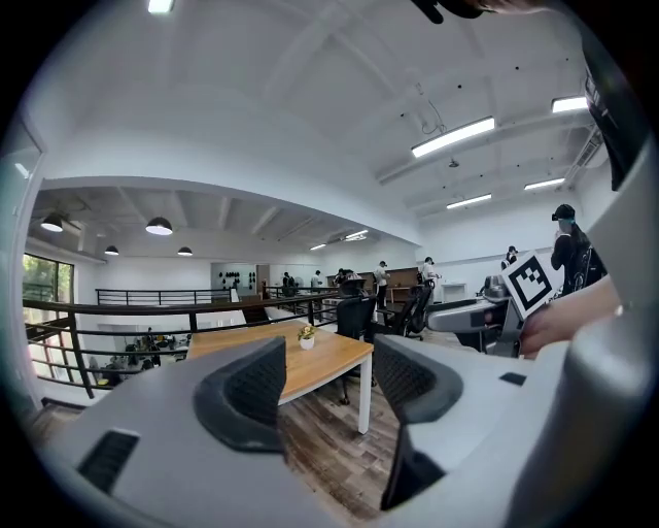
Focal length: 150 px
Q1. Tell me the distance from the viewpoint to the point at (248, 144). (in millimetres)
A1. I'd say 1533 millimetres.

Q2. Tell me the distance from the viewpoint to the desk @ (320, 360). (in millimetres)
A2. I'd say 735 millimetres.

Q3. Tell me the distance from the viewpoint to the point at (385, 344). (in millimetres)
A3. I'd say 78 millimetres.

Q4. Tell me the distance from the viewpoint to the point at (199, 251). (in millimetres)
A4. I'd say 4626 millimetres.

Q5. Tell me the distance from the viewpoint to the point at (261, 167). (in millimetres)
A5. I'd say 1618 millimetres.

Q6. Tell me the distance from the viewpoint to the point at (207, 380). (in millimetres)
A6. I'd say 41 millimetres.

